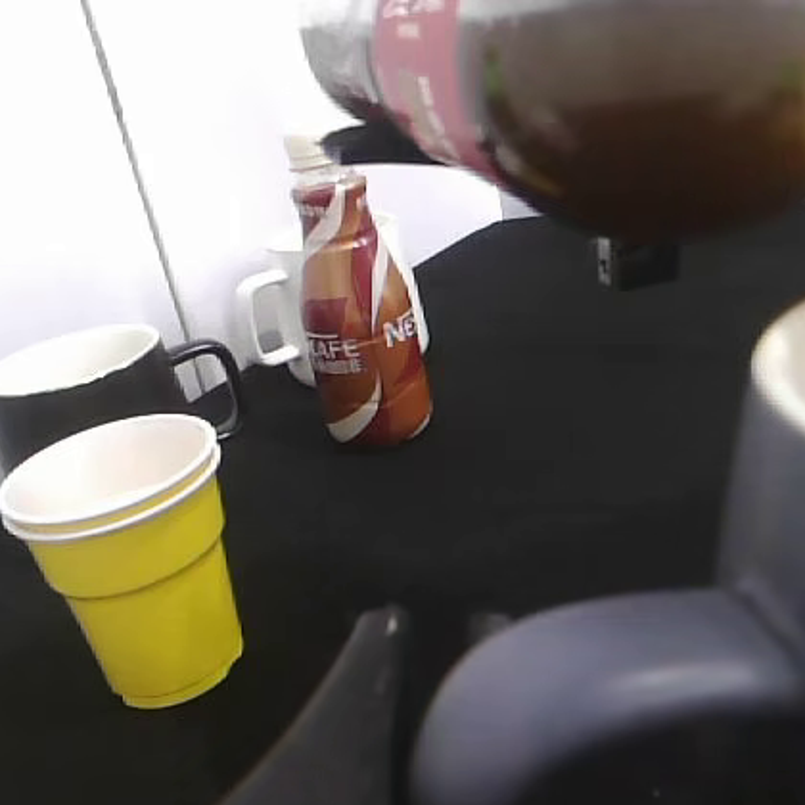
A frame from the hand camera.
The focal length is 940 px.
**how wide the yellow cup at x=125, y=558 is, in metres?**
Just about 0.058 m.

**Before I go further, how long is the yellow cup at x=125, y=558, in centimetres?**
I'd put the yellow cup at x=125, y=558 at 10.1 cm.

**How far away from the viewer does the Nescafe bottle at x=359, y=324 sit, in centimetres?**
It's about 45.7 cm away.

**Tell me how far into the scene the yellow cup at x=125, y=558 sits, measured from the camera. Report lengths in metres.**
Roughly 0.297 m from the viewpoint.

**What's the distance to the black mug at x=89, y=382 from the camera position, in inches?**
Looks like 15.9 in.

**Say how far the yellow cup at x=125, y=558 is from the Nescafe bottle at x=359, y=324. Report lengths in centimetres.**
Best guess: 19.6 cm.

